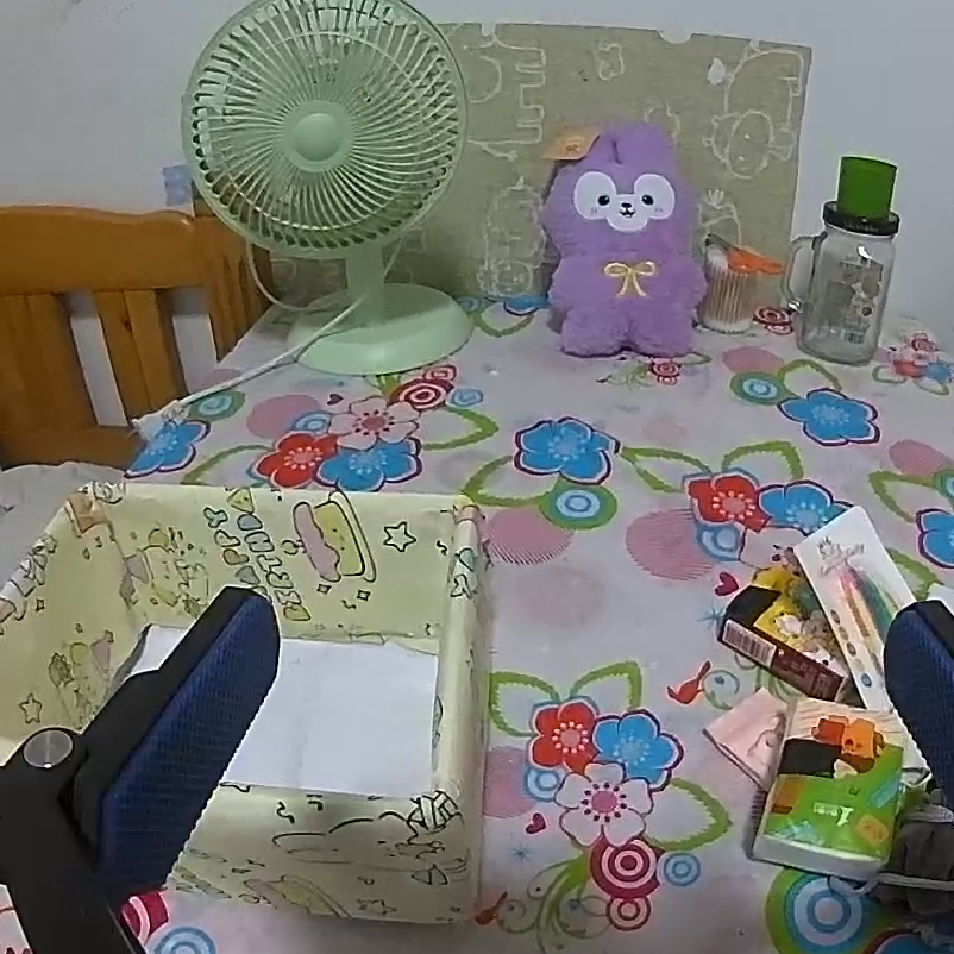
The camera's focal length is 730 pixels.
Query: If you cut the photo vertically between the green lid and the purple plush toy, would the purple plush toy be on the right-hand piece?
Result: no
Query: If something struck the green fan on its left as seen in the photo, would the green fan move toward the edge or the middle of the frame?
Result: the middle
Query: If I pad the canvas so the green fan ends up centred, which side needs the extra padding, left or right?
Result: left
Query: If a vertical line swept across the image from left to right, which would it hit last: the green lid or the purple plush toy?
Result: the green lid
